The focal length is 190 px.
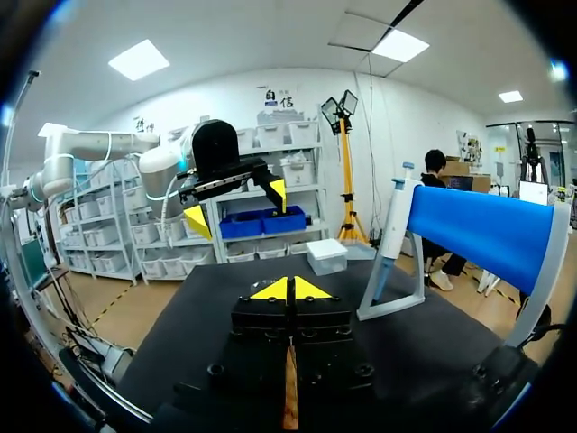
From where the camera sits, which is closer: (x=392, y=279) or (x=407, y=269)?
(x=392, y=279)

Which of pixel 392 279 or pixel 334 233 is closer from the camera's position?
pixel 392 279

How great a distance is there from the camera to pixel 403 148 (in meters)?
2.500

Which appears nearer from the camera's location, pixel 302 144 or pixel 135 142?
pixel 135 142

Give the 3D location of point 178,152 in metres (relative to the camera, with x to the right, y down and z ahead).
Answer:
(-0.246, -0.125, 0.344)

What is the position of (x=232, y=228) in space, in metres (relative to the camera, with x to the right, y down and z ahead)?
(-0.577, 0.168, 1.763)

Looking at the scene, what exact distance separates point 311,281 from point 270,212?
1759 mm

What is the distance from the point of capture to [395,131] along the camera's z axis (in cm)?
244.3

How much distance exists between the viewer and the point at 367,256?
0.563 meters

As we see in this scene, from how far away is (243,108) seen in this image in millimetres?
2120

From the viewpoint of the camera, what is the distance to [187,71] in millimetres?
1658

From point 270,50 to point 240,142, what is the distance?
124.6cm

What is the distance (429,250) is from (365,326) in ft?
4.941

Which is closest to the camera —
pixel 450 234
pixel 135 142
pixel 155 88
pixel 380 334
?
pixel 450 234

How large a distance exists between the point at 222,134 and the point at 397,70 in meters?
3.223

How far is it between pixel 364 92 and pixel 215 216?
8.634 feet

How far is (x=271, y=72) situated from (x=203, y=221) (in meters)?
2.692

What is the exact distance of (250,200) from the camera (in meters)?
2.345

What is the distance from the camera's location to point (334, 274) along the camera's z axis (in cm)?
53.5

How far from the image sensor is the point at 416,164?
101.06 inches

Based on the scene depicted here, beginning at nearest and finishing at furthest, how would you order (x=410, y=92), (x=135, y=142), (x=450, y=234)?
(x=450, y=234) → (x=135, y=142) → (x=410, y=92)

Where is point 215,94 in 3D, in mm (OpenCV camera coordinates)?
(-1026, -1552, 2034)

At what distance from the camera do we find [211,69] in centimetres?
179.2
